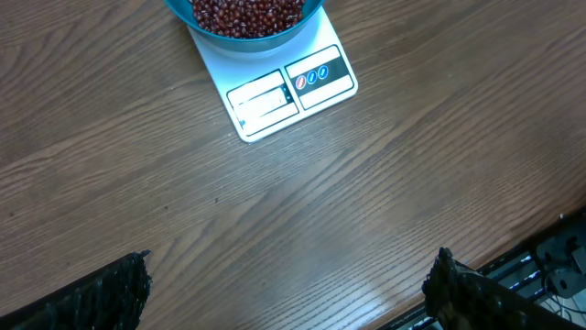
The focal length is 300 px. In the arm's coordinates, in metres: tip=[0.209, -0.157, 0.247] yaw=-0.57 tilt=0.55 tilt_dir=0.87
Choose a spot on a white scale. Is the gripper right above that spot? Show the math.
White scale: at (279, 83)
Going straight down, the gripper lands at: (275, 214)
Error right in the image ≈ 0.002 m
Error up in the image ≈ 0.149 m
Image right, in the arm's axes = (cos(yaw), sin(yaw)) = (cos(-0.57), sin(-0.57)) = (0.842, -0.540)
Image up, in the arm's axes = (-sin(yaw), cos(yaw)) = (0.540, 0.842)
Move = error right × image right + error up × image up = 0.002 × (0.842, -0.540) + 0.149 × (0.540, 0.842) = (0.082, 0.124) m
Goal = tip + move = (0.209, -0.157) + (0.082, 0.124) = (0.291, -0.033) m
Length of the move = √(0.082² + 0.124²) = 0.149 m
Lined up (within 0.02 m)? 0.149 ≥ 0.02, so no
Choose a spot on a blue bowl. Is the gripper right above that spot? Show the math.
Blue bowl: at (276, 39)
Going straight down, the gripper lands at: (275, 214)
Error right in the image ≈ -0.004 m
Error up in the image ≈ 0.169 m
Image right, in the arm's axes = (cos(yaw), sin(yaw)) = (cos(-0.57), sin(-0.57)) = (0.842, -0.540)
Image up, in the arm's axes = (-sin(yaw), cos(yaw)) = (0.540, 0.842)
Move = error right × image right + error up × image up = -0.004 × (0.842, -0.540) + 0.169 × (0.540, 0.842) = (0.088, 0.144) m
Goal = tip + move = (0.209, -0.157) + (0.088, 0.144) = (0.297, -0.013) m
Length of the move = √(0.088² + 0.144²) = 0.169 m
Lined up (within 0.02 m)? 0.169 ≥ 0.02, so no
